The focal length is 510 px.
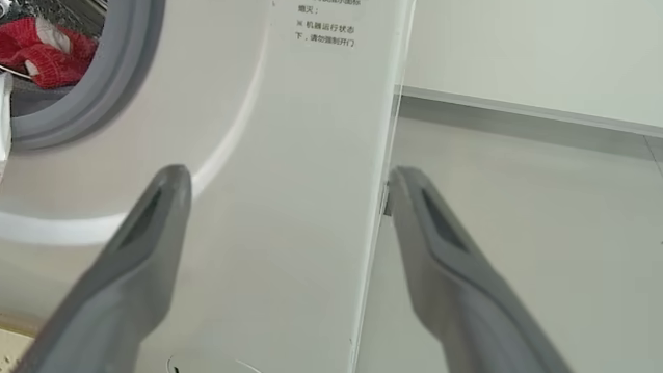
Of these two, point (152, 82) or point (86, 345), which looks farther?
point (152, 82)

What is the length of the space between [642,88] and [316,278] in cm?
71.7

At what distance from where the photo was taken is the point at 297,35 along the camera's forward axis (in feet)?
0.743

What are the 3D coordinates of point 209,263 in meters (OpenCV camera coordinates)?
(-0.081, 0.051, 0.339)

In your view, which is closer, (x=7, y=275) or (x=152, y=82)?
(x=152, y=82)

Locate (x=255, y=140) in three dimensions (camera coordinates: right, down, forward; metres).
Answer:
(-0.040, -0.024, 0.268)

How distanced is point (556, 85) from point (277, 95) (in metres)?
0.714

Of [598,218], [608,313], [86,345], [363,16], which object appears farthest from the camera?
[598,218]

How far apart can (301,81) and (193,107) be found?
0.248 feet

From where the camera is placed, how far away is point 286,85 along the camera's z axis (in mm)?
244

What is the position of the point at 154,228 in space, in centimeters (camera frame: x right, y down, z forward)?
(-2.9, 0.7, 8.2)

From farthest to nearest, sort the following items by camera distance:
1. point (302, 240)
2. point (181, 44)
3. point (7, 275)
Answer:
point (7, 275) → point (302, 240) → point (181, 44)

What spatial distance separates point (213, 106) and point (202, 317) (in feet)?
0.581

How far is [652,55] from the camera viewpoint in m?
0.779

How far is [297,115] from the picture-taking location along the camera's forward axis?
0.254 metres

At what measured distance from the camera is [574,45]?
79.0 centimetres

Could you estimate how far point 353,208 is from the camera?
287mm

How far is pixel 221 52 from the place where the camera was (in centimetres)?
25.6

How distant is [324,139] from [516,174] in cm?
65.8

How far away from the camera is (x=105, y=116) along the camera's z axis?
29.7cm

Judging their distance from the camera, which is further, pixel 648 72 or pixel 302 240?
pixel 648 72

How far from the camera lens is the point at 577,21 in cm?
76.5
